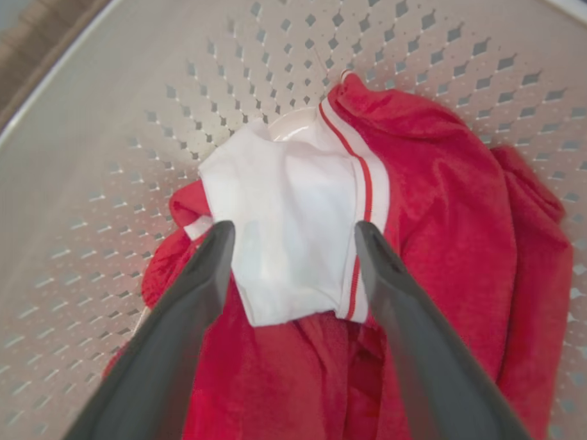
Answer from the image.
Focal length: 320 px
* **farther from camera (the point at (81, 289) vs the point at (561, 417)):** the point at (81, 289)
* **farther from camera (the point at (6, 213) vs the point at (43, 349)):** the point at (43, 349)
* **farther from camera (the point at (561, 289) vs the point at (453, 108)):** the point at (453, 108)
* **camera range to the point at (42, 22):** 9 centimeters
